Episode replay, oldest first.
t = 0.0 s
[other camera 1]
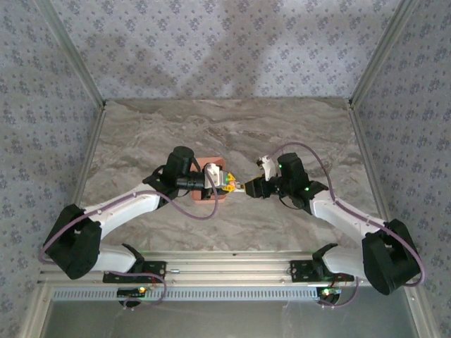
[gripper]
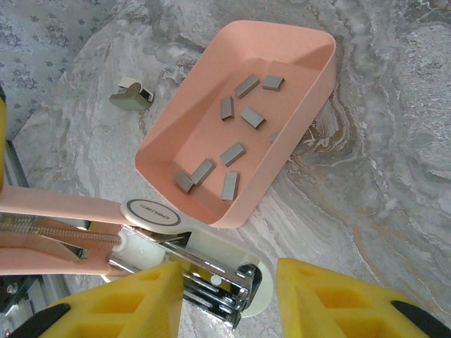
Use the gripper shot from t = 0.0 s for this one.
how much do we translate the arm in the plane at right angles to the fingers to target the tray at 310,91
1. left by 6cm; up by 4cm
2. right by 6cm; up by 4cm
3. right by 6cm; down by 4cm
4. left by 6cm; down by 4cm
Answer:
2
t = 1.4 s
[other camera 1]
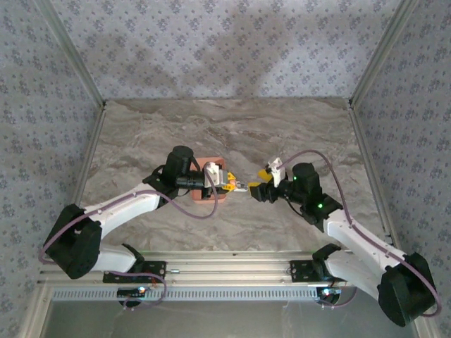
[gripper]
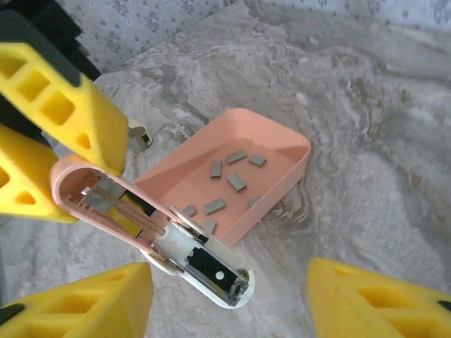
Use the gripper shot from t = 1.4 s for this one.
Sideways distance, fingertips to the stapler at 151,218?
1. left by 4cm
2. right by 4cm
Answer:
1
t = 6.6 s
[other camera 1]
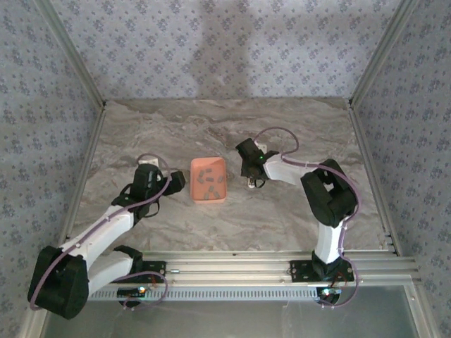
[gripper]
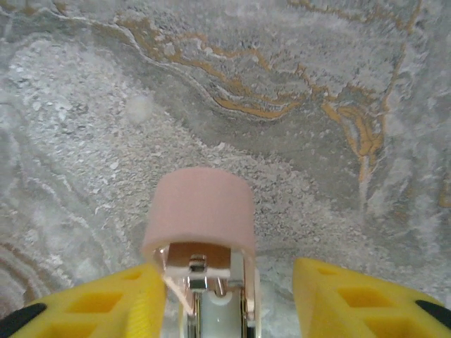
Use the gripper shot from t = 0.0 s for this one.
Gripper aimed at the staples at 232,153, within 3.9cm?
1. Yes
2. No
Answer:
1
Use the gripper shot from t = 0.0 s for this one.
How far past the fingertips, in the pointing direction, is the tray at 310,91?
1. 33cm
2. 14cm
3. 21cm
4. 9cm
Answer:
2
